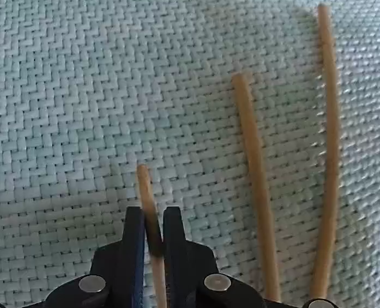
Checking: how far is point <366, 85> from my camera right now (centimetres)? Its depth is about 17.3 centimetres.
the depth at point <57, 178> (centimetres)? It's about 13.1 centimetres away.
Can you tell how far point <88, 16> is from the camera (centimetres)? That's 15.8 centimetres.
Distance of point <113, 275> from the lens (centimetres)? Roughly 8.5 centimetres.
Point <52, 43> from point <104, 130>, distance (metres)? roughly 0.055 metres
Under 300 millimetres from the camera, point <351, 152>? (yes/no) Yes.
